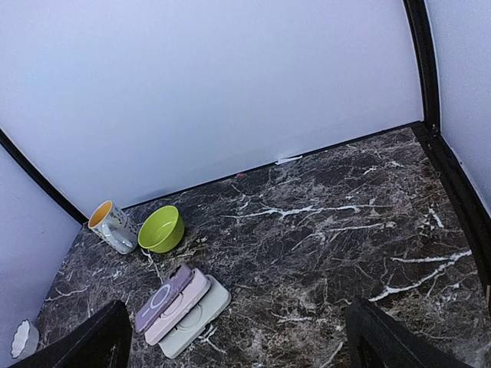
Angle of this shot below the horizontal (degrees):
36
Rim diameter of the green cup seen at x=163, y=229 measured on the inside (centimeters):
10.3
